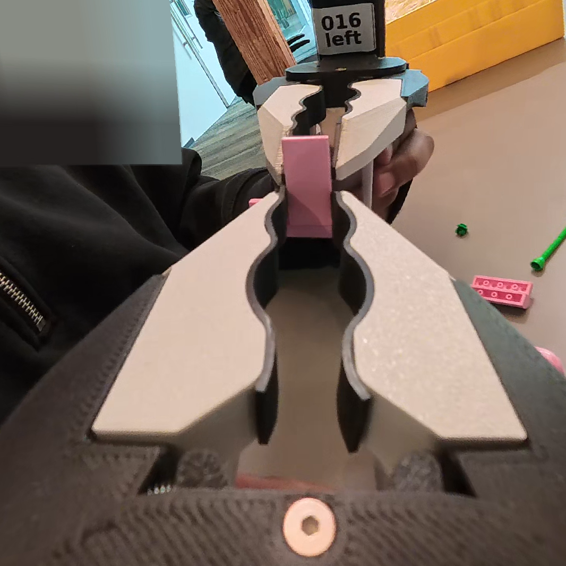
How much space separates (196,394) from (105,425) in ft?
0.044

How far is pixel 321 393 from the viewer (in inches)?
10.12

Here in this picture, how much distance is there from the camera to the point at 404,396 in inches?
2.78

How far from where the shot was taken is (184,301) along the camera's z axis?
9.0 cm

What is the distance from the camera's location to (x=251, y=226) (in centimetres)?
11.1

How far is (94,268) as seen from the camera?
273 millimetres

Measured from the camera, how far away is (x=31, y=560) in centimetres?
5.7

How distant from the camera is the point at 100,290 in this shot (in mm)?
276

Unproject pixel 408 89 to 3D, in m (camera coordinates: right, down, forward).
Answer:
(0.060, -0.093, 0.190)

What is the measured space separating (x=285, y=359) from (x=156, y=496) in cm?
23.8

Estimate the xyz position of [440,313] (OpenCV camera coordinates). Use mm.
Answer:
(32, 5, 84)

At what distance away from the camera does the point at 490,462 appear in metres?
0.062

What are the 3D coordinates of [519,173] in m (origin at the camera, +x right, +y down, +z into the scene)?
(0.183, -0.086, 0.308)

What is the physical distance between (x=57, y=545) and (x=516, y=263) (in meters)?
0.260

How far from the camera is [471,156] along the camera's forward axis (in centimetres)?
36.0
